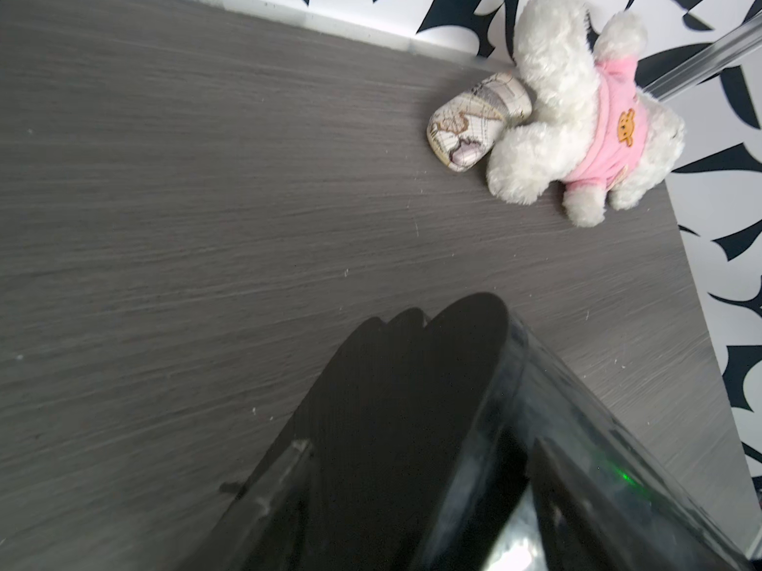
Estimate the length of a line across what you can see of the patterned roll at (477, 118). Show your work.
Physical span ~ 5.8 cm
Opposite edges: (457, 95), (496, 139)
Span in the image = sqrt((496 - 457)**2 + (139 - 95)**2) = 59 px
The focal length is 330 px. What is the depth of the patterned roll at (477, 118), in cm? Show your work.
Distance from the camera = focal length * physical span / span in the image = 330 * 5.8 / 59 = 32.4 cm
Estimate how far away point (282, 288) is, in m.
0.247
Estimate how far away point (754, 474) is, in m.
0.618
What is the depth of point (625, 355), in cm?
45.0
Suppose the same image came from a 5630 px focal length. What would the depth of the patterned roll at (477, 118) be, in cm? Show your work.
Distance from the camera = focal length * physical span / span in the image = 5630 * 5.8 / 59 = 553.5 cm
